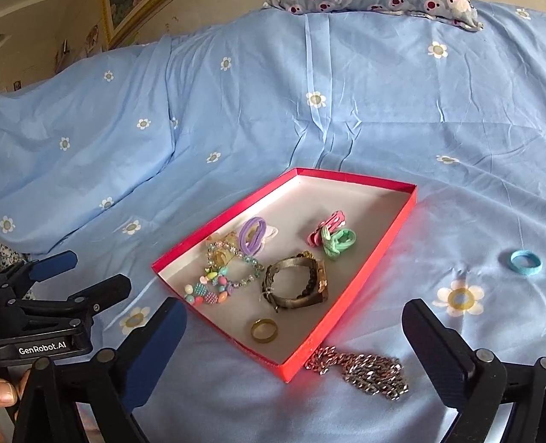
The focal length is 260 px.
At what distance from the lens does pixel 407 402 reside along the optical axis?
0.117 metres

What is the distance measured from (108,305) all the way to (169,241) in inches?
9.00

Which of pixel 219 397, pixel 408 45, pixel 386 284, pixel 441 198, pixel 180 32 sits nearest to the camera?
pixel 219 397

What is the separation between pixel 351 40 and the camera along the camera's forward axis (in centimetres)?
50.8

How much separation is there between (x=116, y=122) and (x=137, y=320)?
793 mm

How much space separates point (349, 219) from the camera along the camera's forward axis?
32.3cm

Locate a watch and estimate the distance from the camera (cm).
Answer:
(300,290), 24.1 cm

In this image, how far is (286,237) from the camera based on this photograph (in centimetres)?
32.5

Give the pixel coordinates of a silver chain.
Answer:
[366,371]

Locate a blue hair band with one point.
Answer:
(525, 271)

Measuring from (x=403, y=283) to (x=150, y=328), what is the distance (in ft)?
0.685

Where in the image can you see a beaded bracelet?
[210, 290]

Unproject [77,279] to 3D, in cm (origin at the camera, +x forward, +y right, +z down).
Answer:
(39.4, -37.9, 10.9)

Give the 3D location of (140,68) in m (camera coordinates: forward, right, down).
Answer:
(0.817, -0.533, -0.599)

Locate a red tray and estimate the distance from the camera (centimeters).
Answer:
(362,273), 21.3 centimeters

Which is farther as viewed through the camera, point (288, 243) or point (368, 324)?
point (288, 243)

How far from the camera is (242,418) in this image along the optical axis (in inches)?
5.49

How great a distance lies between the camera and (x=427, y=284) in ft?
0.660

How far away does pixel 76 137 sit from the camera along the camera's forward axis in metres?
0.653

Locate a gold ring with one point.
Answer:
(265,339)

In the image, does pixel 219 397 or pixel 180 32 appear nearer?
pixel 219 397

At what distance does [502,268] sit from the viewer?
179 mm

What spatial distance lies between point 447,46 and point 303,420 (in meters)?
0.695
